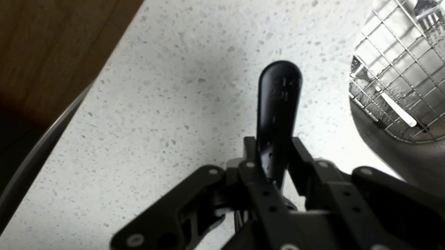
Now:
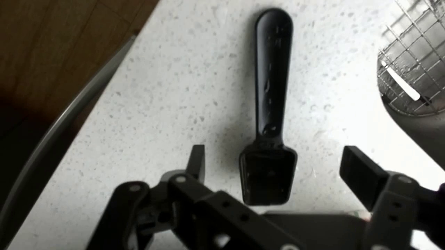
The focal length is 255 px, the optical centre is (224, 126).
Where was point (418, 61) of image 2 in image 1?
[413, 88]
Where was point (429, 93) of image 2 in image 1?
[426, 120]
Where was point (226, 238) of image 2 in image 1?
on the gripper
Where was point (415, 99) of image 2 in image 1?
[411, 125]
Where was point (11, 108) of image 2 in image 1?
[19, 119]
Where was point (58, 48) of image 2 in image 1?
[67, 63]
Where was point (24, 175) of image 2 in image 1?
[9, 190]
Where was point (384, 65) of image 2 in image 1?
[378, 90]
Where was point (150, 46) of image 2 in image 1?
[119, 70]
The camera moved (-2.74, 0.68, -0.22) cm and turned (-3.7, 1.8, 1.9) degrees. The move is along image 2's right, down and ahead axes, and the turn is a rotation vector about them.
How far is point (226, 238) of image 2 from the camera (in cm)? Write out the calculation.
In image 1: it moves with the camera, so can't triangulate
Estimated depth ≈ 8.4 cm
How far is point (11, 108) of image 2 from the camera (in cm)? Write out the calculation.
In image 1: (19, 119)
Lens distortion: small
With the camera's turn undone = (19, 119) rotated by (3.7, -1.8, -1.9) degrees = (4, 109)
Disparity in x = 4 - 11 = -7 px, too small to triangulate
Estimated depth ≈ 113.4 cm
